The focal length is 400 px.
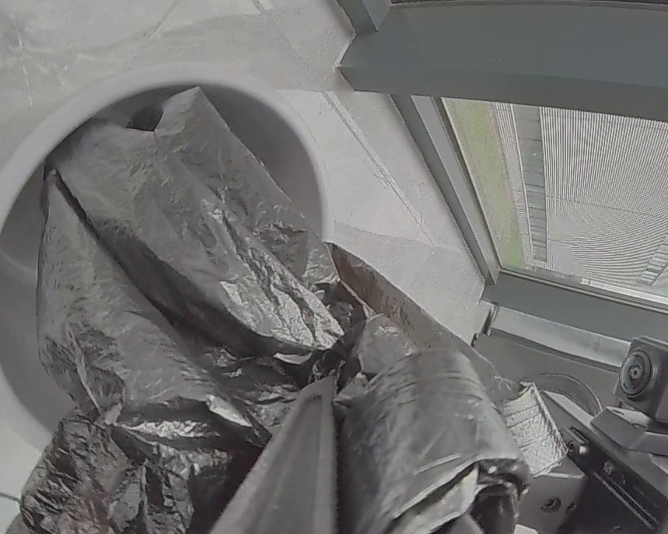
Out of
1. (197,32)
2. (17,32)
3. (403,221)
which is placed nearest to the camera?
(17,32)

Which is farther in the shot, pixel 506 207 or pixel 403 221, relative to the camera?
pixel 506 207

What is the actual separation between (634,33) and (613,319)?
1499 millimetres

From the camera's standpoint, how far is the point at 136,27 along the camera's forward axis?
1.098ft

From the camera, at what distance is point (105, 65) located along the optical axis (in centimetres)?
32.8

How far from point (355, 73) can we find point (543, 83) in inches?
11.52

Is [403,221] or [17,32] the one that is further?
[403,221]

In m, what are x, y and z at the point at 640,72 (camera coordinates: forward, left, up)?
(0.360, -0.361, 0.208)

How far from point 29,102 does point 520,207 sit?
4.048 feet

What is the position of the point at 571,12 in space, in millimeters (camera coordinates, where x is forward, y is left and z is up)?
(421, -325, 327)

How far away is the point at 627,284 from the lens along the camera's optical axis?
139.5 centimetres

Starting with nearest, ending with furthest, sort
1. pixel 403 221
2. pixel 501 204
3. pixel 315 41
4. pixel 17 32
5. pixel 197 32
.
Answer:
pixel 17 32
pixel 197 32
pixel 315 41
pixel 403 221
pixel 501 204

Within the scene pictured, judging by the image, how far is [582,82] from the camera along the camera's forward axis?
401mm

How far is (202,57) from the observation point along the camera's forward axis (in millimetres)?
408

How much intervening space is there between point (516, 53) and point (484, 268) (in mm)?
1274

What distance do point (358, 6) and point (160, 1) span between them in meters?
0.322

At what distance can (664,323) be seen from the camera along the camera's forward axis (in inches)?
54.60

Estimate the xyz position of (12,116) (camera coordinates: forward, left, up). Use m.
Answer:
(0.280, 0.286, 0.118)

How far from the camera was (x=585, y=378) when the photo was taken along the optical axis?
1642mm

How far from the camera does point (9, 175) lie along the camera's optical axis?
12.4 centimetres

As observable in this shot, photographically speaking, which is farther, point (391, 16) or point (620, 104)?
point (391, 16)

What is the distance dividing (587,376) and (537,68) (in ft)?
5.490

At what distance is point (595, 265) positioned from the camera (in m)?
1.360
